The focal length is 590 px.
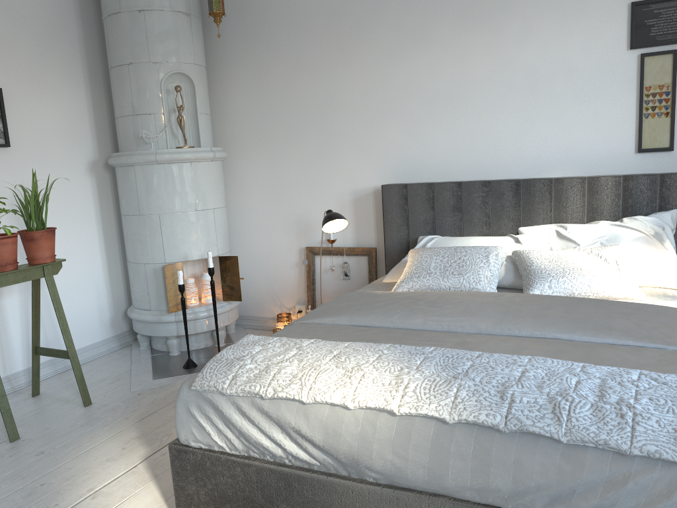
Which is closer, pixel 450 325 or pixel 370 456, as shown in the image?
pixel 370 456

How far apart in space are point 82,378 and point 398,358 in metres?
2.10

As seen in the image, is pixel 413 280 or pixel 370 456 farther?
pixel 413 280

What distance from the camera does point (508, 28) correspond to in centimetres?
329

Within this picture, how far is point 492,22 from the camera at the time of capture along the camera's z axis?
333cm

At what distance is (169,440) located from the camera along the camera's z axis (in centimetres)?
268

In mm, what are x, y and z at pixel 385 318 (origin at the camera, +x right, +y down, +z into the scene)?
(188, 217, 2364)

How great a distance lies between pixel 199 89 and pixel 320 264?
1387 mm

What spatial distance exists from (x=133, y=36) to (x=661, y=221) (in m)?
3.16

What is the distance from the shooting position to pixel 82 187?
3.88 m

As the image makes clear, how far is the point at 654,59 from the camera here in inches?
118

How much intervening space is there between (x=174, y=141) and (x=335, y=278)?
1400mm

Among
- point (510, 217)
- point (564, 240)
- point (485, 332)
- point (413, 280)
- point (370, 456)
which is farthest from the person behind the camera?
point (510, 217)

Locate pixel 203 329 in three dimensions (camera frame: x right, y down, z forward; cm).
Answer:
(-89, 43, 389)

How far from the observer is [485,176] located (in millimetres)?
3500

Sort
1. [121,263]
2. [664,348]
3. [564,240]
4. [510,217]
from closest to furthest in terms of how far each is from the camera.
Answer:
[664,348] < [564,240] < [510,217] < [121,263]

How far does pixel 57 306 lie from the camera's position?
3.10 m

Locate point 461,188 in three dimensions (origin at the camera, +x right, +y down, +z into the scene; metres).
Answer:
(0.72, -0.45, 3.42)

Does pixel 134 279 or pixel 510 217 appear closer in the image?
pixel 510 217

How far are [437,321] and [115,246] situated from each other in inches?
108

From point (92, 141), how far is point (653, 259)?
345 centimetres

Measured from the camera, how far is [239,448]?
183cm

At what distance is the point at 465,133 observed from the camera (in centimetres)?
351
